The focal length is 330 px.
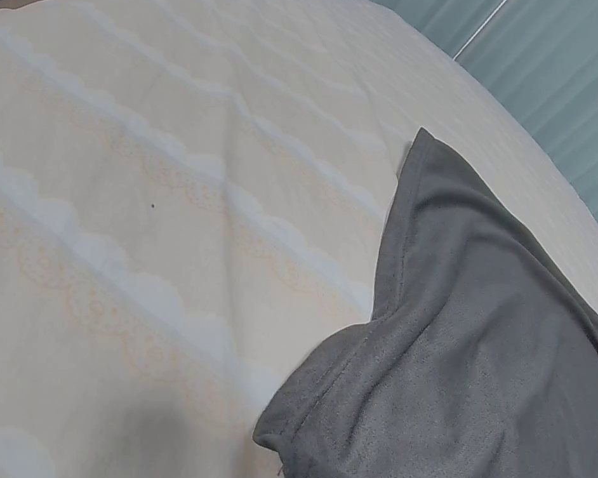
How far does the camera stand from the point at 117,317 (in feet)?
0.363

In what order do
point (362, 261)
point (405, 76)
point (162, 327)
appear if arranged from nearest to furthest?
point (162, 327) → point (362, 261) → point (405, 76)

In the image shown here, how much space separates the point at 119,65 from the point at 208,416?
230 mm

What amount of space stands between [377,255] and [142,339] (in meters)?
0.144

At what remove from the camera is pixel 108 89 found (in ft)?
0.609

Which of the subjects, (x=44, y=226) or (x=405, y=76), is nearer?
(x=44, y=226)

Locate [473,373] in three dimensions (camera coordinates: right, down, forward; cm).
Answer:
(11.1, 7.8, 18.0)

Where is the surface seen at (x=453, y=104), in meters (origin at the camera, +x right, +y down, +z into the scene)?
(0.277, -0.256, 0.582)

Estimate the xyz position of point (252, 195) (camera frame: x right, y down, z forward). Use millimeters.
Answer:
(-25, -24, 184)

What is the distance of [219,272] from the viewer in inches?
5.63

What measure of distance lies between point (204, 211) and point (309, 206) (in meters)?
0.066

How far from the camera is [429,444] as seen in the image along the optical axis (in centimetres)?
13.5

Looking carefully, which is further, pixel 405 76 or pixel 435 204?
pixel 405 76

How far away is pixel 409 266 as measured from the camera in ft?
0.680

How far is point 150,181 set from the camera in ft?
0.514

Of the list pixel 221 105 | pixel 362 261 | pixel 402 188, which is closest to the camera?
pixel 362 261

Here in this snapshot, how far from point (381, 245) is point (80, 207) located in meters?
0.168

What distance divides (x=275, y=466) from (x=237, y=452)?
0.016 metres

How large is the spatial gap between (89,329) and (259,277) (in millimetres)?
77

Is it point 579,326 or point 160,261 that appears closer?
point 160,261

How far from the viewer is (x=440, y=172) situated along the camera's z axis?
0.297 metres

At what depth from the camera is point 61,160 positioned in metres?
0.140

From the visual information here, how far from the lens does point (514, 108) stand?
134.5cm
